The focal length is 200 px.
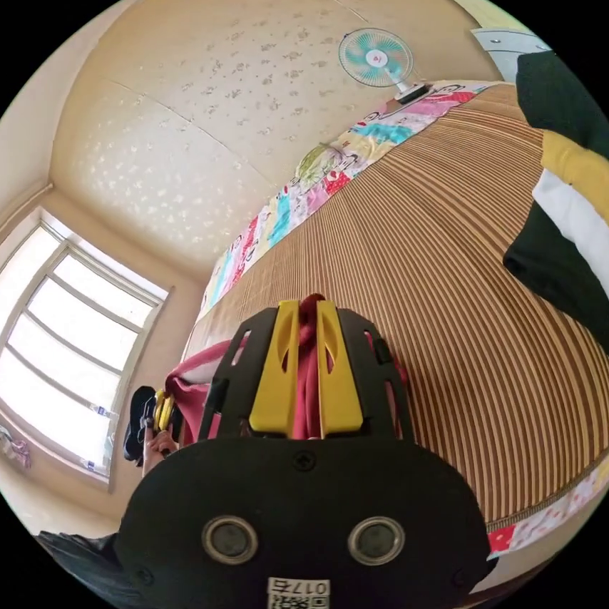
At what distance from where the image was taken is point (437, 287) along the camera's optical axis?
0.242 meters

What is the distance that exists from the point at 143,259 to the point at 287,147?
1716 mm

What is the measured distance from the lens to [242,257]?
3.824ft

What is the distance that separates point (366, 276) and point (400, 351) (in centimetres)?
16.2

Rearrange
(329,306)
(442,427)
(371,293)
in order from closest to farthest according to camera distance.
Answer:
(329,306) → (442,427) → (371,293)

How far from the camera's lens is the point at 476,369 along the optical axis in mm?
161

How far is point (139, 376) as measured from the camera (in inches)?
47.98

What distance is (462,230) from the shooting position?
243mm

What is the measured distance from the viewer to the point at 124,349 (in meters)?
1.329

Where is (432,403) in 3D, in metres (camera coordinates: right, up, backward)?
(0.143, -0.110, -0.180)

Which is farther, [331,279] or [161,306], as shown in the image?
[161,306]

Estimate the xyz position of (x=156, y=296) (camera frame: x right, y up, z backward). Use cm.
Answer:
(-152.2, 8.8, -172.0)

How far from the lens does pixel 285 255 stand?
68.1 centimetres

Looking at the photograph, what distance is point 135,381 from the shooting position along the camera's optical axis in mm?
1177

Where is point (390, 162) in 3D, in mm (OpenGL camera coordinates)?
(262, 432, -484)

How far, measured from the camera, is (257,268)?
32.95 inches

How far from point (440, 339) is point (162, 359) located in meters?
1.871

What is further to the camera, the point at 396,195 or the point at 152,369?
the point at 152,369

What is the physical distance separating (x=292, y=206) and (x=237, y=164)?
2.248 feet

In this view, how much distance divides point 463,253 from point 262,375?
30.8 centimetres

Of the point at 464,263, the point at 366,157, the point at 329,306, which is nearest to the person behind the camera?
the point at 329,306

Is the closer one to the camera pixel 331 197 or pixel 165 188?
pixel 331 197

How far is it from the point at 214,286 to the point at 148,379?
0.965 meters
